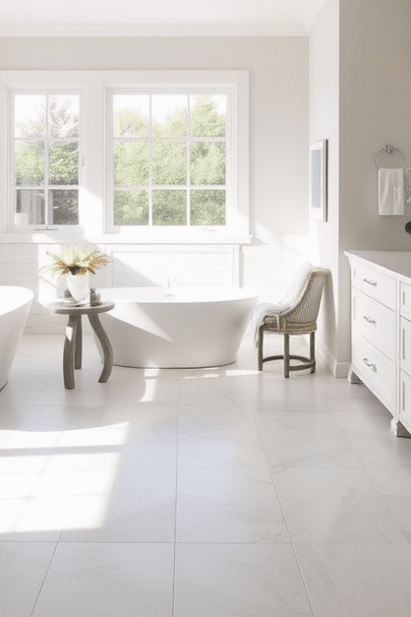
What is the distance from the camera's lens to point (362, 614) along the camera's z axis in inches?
100

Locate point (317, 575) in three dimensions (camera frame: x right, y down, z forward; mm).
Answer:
(361, 859, 2796)

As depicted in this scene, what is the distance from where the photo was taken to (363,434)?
432 cm

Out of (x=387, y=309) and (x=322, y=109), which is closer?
(x=387, y=309)

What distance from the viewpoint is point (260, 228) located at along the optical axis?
702 cm

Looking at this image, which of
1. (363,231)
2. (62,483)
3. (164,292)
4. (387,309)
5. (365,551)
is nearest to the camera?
(365,551)

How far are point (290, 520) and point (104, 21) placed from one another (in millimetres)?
4789

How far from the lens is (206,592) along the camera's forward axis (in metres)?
2.66

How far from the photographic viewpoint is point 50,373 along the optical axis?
5.68 meters

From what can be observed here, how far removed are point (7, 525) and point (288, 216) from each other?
14.5 ft

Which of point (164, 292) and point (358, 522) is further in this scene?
point (164, 292)

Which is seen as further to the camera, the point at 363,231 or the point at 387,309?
the point at 363,231

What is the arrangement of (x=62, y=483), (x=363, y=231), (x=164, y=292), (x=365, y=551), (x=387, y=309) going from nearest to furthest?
(x=365, y=551), (x=62, y=483), (x=387, y=309), (x=363, y=231), (x=164, y=292)

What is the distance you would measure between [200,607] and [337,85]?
12.2 feet

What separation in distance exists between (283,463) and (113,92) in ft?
13.8

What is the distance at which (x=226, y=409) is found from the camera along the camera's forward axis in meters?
4.77

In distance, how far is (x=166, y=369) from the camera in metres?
5.83

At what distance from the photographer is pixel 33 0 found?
5867 millimetres

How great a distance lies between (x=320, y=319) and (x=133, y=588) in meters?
3.60

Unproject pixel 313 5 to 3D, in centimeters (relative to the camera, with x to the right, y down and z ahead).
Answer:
(83, -235, 610)

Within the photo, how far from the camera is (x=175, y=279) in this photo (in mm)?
7001

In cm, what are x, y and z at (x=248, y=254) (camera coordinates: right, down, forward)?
(36, -48, 703)

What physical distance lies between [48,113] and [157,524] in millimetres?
4698
